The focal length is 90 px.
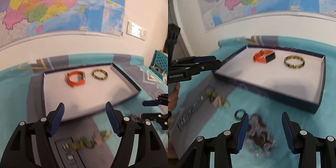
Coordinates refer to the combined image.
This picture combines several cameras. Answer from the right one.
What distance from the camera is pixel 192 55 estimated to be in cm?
118.5

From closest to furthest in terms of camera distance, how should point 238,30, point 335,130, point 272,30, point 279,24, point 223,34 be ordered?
1. point 335,130
2. point 279,24
3. point 272,30
4. point 238,30
5. point 223,34

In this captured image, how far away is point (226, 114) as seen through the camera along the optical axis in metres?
0.184

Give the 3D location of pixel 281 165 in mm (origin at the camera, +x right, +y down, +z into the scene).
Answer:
(36, 113, 89)

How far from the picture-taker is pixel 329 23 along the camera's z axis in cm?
18.4

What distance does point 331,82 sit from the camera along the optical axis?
0.166 m

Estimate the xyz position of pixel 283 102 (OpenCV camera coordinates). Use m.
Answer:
(0.055, 0.032, 0.159)

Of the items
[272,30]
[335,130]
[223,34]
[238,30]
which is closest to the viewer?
[335,130]

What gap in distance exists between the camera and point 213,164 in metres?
0.109

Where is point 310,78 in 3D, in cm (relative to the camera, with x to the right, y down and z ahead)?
(13.7, -1.6, 19.2)

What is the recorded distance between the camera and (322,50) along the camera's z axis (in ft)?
0.809

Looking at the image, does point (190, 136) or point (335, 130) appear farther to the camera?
point (190, 136)

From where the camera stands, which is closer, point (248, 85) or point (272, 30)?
point (248, 85)

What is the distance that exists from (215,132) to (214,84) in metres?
0.153

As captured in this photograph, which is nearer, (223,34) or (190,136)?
(190,136)

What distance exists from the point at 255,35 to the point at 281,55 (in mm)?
207

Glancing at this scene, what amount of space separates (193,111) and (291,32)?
0.419 m

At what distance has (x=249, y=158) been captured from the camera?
110mm

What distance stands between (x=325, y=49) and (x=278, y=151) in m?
0.334

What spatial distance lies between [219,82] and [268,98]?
0.162 metres

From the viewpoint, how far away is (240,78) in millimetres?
256

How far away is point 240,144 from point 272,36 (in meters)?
0.394

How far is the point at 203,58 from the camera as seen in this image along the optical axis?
0.694 ft
